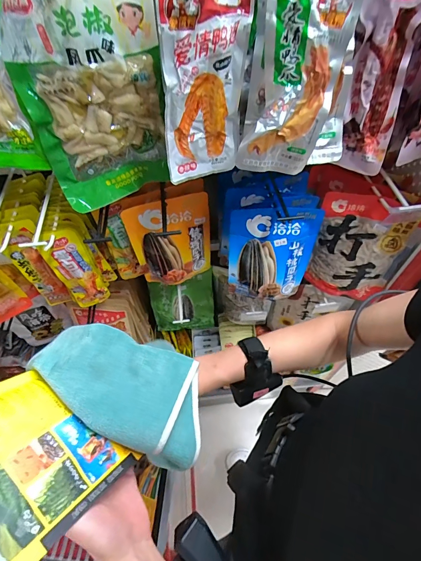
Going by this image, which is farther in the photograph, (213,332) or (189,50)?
(213,332)

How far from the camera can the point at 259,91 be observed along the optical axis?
1.238 feet

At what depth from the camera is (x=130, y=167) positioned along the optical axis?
47.8 centimetres

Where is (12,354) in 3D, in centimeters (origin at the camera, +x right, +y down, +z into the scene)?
(-70.0, 26.4, 111.7)

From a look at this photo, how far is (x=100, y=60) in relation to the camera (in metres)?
0.357

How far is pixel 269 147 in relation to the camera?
1.181ft

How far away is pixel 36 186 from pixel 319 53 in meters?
0.536

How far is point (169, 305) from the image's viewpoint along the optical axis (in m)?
0.940

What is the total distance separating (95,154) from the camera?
0.433 meters

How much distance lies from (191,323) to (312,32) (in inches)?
31.68

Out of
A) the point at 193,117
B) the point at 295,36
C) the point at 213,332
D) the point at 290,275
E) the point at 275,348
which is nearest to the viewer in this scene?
the point at 295,36

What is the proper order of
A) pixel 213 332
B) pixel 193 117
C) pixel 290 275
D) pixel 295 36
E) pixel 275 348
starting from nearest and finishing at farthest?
1. pixel 295 36
2. pixel 193 117
3. pixel 275 348
4. pixel 290 275
5. pixel 213 332

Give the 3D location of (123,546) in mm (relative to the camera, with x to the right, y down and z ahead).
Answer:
(-73, 224, 265)

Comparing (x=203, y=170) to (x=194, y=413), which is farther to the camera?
(x=203, y=170)

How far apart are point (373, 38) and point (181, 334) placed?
906mm

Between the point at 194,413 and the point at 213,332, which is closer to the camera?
the point at 194,413

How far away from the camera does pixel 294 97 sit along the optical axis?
32.8 centimetres

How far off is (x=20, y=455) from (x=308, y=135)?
420 mm

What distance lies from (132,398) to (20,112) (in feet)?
1.275

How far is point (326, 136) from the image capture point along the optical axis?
379 mm

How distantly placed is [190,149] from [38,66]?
195 millimetres

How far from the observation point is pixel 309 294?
0.826m

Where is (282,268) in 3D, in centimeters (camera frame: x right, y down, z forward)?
(13.5, -2.3, 59.5)
